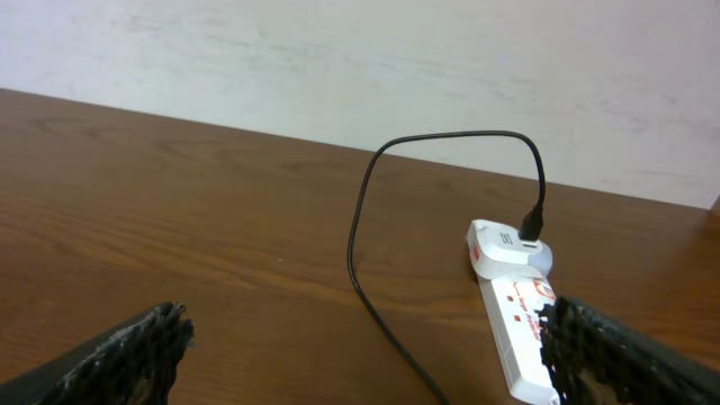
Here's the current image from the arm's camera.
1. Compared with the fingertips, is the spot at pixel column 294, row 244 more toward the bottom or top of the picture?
top
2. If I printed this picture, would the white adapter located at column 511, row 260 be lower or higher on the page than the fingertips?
higher
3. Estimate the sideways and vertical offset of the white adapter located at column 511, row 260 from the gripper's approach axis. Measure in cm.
right 13.8 and down 11.4
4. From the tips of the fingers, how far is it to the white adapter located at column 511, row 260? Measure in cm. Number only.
27.2
